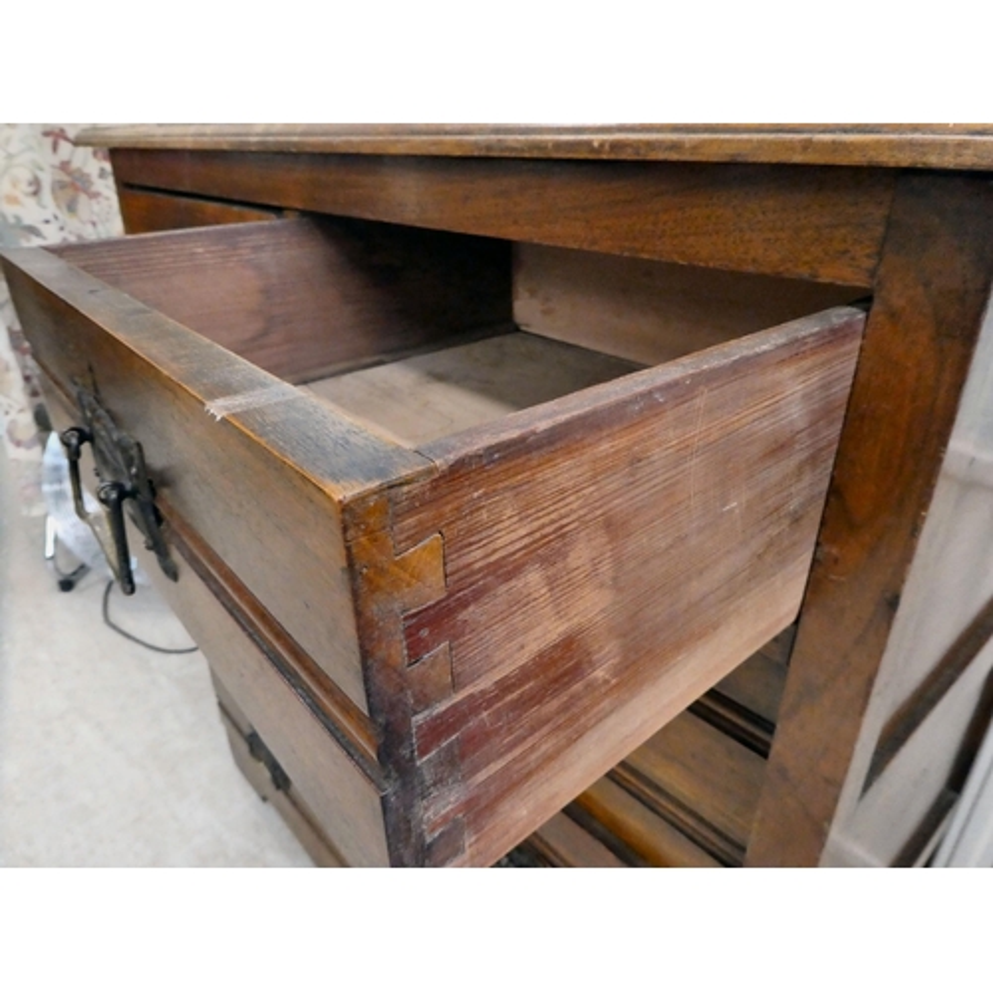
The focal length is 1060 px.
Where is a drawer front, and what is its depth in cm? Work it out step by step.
Pixel: (269, 696)
Edges: (42, 374), (380, 862)
Span in the image = sqrt((380 - 42)^2 + (862 - 374)^2) = 594 px
Physical span ≈ 28.0 cm
Depth = focal length * physical span / span in the image = 1060 * 28.0 / 594 = 50.0 cm
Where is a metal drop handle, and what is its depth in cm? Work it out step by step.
Pixel: (116, 491)
Edges: (80, 388), (134, 590)
Span in the image = sqrt((134 - 80)^2 + (590 - 388)^2) = 209 px
Physical span ≈ 11.6 cm
Depth = focal length * physical span / span in the image = 1060 * 11.6 / 209 = 58.8 cm
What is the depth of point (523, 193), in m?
0.619
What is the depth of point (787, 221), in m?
0.518
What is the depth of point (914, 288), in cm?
50.2
